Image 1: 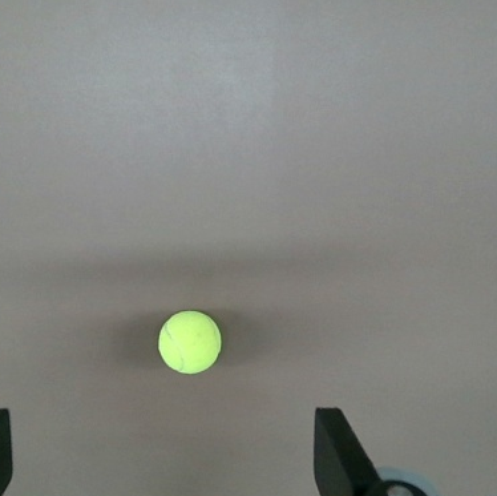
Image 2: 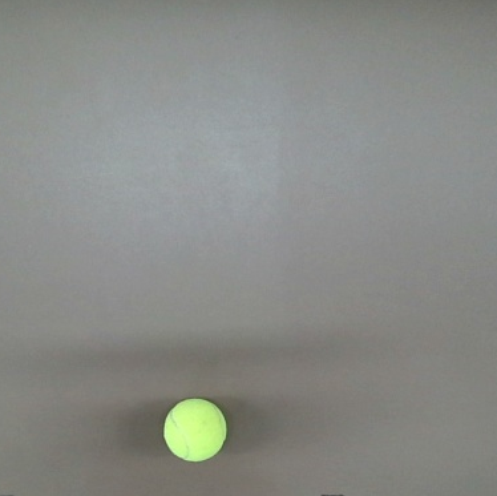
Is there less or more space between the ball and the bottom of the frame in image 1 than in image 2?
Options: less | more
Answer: more
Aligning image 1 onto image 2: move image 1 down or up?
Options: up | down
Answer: down
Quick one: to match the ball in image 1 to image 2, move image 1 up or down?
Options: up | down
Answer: down
